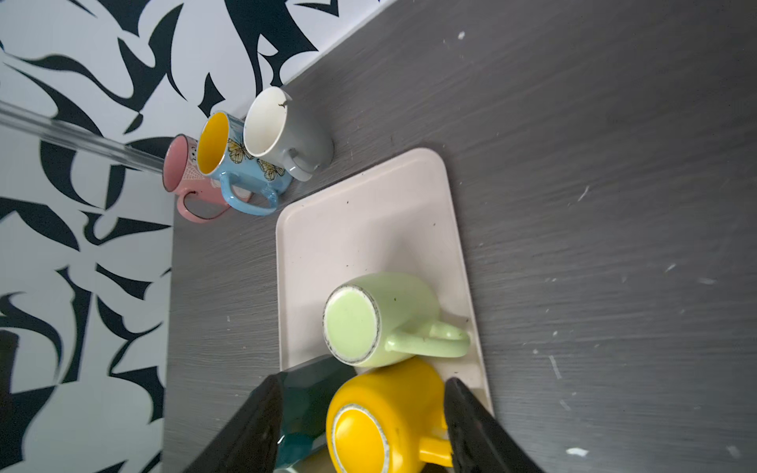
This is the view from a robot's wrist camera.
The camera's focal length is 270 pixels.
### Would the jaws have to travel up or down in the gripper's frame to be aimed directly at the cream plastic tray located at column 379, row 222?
Down

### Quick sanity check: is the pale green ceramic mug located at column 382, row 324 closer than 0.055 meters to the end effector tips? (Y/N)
N

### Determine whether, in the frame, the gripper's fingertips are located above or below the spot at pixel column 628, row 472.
Above

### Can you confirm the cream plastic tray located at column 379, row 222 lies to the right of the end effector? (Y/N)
Y

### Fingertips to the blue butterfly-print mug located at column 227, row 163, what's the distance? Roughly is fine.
0.33 meters

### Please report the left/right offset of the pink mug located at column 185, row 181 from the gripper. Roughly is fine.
Left by 0.27 meters

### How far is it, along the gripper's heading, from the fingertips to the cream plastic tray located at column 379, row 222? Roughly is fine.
0.24 meters

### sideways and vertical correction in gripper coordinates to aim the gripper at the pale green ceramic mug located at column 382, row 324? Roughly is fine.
Right by 0.01 meters / down by 0.05 meters

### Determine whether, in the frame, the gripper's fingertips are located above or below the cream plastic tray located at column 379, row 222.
Below

